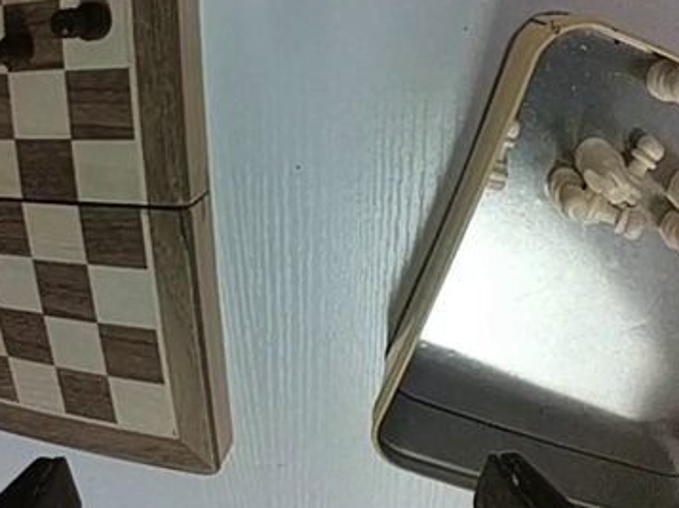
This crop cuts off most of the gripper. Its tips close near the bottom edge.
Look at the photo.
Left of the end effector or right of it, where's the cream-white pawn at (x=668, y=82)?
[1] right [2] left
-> [1] right
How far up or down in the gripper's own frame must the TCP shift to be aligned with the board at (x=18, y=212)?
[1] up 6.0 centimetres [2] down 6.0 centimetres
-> [2] down 6.0 centimetres
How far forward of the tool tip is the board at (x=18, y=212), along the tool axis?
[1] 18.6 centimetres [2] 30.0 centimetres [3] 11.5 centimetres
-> [1] 18.6 centimetres
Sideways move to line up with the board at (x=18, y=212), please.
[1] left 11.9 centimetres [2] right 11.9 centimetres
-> [1] left 11.9 centimetres
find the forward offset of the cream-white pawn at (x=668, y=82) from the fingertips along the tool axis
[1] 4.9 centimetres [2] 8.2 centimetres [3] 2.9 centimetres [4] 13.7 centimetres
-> [4] 13.7 centimetres
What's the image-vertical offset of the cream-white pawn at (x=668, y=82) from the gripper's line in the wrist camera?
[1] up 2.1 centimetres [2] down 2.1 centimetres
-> [1] up 2.1 centimetres
